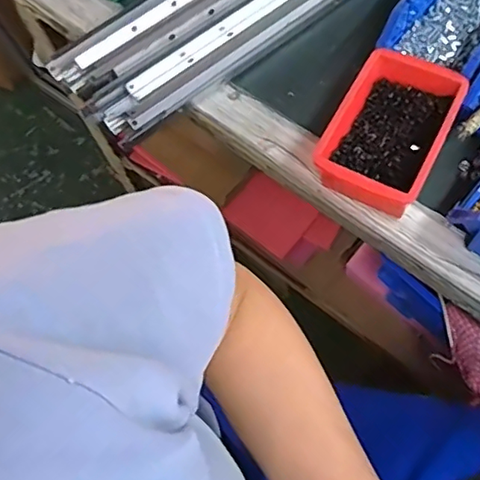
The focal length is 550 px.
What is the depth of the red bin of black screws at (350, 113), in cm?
52.1
